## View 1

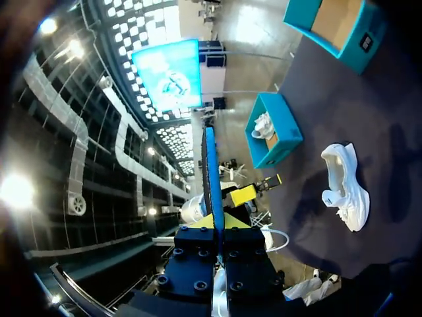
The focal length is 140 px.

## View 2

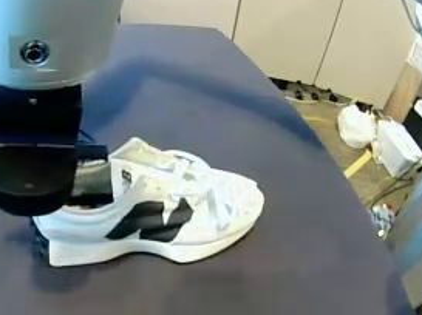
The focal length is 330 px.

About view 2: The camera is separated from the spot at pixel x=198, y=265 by 0.38 m.
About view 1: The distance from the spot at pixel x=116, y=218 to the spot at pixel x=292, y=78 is 6.30 m.
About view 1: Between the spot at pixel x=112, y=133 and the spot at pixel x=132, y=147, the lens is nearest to the spot at pixel x=112, y=133.
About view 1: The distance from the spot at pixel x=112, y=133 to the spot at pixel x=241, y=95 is 5.41 m.
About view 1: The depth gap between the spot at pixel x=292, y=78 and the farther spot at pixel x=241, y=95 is 3.09 m.
